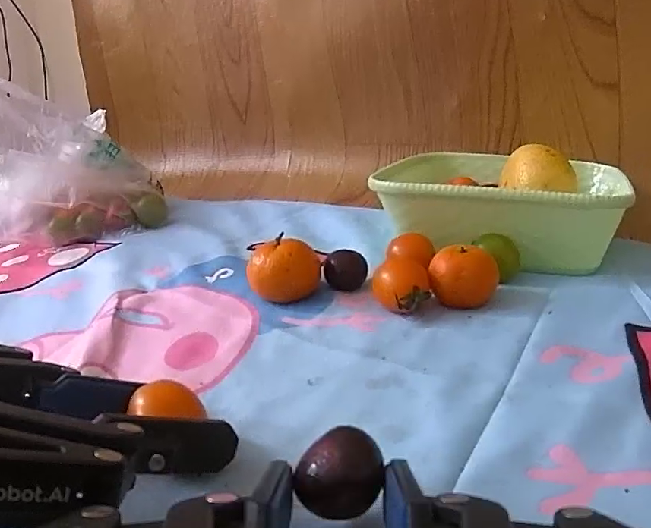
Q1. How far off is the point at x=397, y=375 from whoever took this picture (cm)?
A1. 23.2

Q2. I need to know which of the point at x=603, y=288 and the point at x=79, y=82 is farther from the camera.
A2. point at x=79, y=82

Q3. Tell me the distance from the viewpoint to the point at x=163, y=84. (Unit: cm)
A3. 65.6

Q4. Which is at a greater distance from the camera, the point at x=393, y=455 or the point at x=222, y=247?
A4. point at x=222, y=247

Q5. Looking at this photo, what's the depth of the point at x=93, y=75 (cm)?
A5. 71.6

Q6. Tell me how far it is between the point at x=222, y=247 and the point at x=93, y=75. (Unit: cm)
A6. 46.2

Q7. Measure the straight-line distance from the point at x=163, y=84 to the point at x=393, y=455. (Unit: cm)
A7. 59.6

